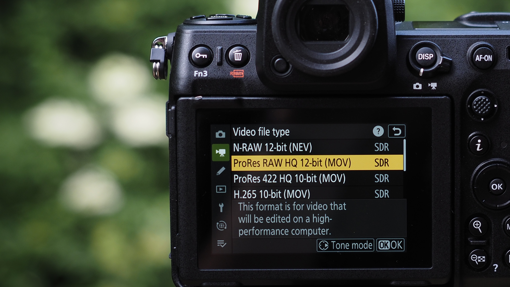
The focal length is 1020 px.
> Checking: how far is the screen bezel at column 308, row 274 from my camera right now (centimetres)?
About 35.4 centimetres from the camera.
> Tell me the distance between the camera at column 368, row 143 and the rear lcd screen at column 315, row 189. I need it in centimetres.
About 2.4 centimetres, straight-line.
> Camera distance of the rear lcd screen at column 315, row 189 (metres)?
Depth: 0.353 metres.
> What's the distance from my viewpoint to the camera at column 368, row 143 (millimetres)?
About 352 millimetres.
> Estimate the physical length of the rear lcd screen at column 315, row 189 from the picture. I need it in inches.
Around 3.2 inches long.
